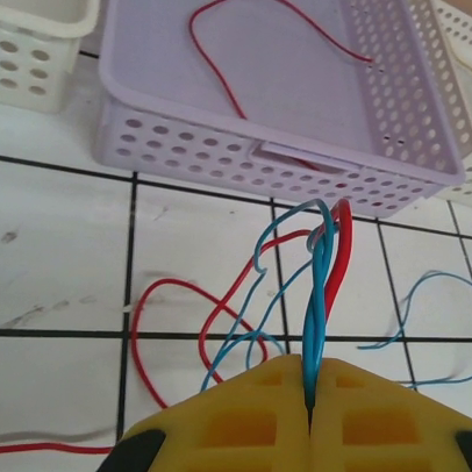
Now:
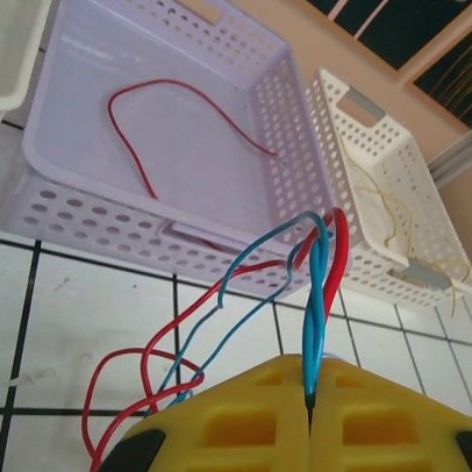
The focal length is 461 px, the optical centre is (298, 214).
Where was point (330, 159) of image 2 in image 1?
[435, 60]
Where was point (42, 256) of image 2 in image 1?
[140, 187]
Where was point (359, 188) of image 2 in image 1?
[470, 91]
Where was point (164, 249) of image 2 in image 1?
[257, 172]
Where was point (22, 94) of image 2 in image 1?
[93, 18]
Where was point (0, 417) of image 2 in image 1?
[120, 341]
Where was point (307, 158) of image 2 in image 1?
[407, 61]
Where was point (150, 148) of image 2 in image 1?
[236, 67]
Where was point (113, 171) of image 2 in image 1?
[200, 95]
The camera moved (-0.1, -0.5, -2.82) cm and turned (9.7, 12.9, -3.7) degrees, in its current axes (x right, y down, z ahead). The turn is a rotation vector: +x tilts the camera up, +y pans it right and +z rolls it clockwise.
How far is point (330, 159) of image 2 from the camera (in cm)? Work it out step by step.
Match in image 1: (435, 60)
Lens distortion: small
With the camera's turn undone = (435, 60) rotated by (-9.7, -12.9, 3.7) degrees = (331, 153)
Disparity in y = 153 - 159 = -6 px, too small to triangulate
Depth ≈ 50.6 cm
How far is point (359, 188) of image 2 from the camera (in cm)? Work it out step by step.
Match in image 1: (470, 91)
Lens distortion: small
With the camera's turn undone = (470, 91) rotated by (-9.7, -12.9, 3.7) degrees = (360, 184)
Disparity in y = 184 - 188 = -4 px, too small to triangulate
Depth ≈ 66.8 cm
